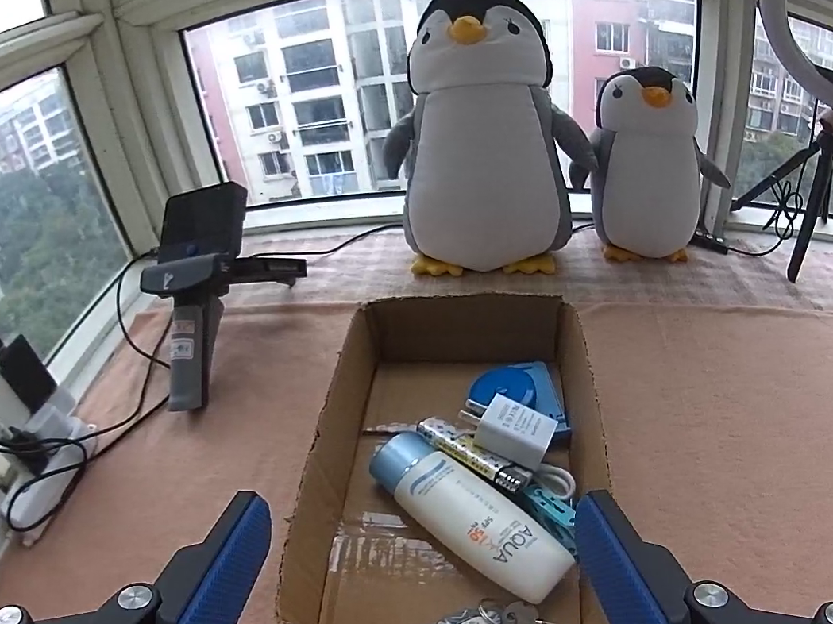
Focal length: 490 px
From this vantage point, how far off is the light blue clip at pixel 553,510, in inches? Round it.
11
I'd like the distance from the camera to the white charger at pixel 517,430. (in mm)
303
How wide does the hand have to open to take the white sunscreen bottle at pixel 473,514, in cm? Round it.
5
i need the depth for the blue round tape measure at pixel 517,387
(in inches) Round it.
14
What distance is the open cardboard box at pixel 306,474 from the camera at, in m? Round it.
0.28
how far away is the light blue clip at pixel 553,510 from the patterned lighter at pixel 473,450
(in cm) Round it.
7
